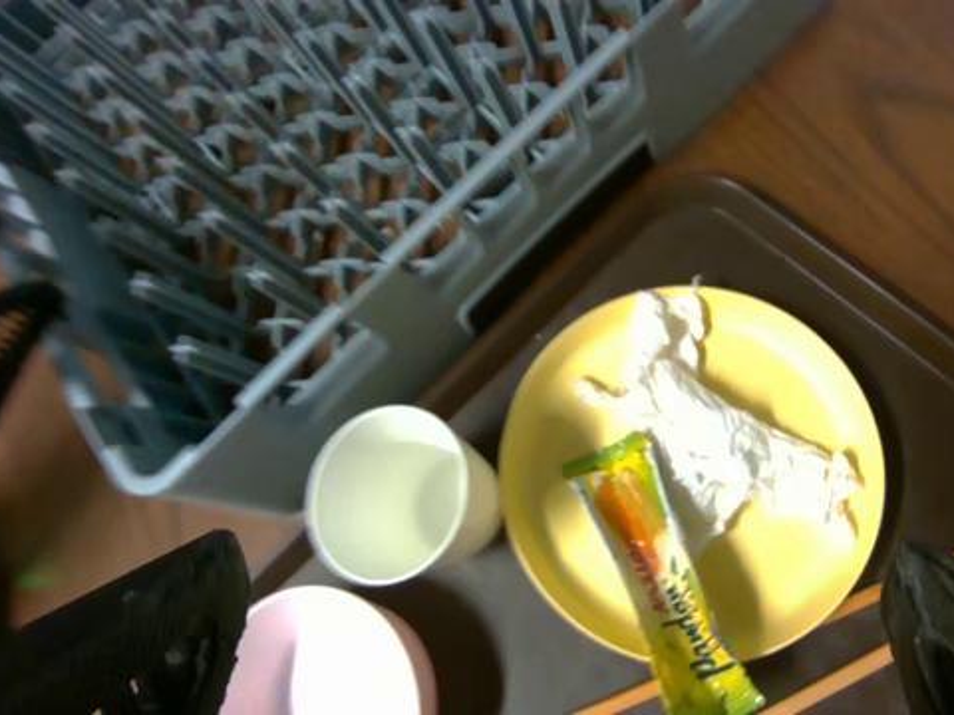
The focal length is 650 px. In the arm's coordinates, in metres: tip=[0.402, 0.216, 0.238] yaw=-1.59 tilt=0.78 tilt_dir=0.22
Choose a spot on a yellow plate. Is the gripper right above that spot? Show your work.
Yellow plate: pixel (776, 574)
Where the gripper would land: (668, 577)
Offset right in the picture ≈ 0.049 m
Offset up in the picture ≈ 0.001 m
Picture right, in the arm's axes = (cos(yaw), sin(yaw)) = (cos(-1.59), sin(-1.59)) = (-0.019, -1.000)
Picture up, in the arm's axes = (-sin(yaw), cos(yaw)) = (1.000, -0.019)
Move = offset right · picture right + offset up · picture up = 0.049 · (-0.019, -1.000) + 0.001 · (1.000, -0.019) = (0.000, -0.049) m
New position = tip + move = (0.402, 0.216) + (0.000, -0.049) = (0.402, 0.167) m
Length of the move = √(0.000² + (-0.049)²) = 0.049 m
Lined up (within 0.02 m)? 0.049 ≥ 0.02, so no
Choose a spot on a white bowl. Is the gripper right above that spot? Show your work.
White bowl: pixel (330, 654)
Where the gripper would land: (668, 577)
Offset right in the picture ≈ -0.177 m
Offset up in the picture ≈ -0.039 m
Picture right, in the arm's axes = (cos(yaw), sin(yaw)) = (cos(-1.59), sin(-1.59)) = (-0.019, -1.000)
Picture up, in the arm's axes = (-sin(yaw), cos(yaw)) = (1.000, -0.019)
Move = offset right · picture right + offset up · picture up = -0.177 · (-0.019, -1.000) + (-0.039) · (1.000, -0.019) = (-0.036, 0.178) m
New position = tip + move = (0.402, 0.216) + (-0.036, 0.178) = (0.366, 0.394) m
Length of the move = √((-0.036)² + 0.178²) = 0.182 m
Lined up (within 0.02 m)? 0.182 ≥ 0.02, so no
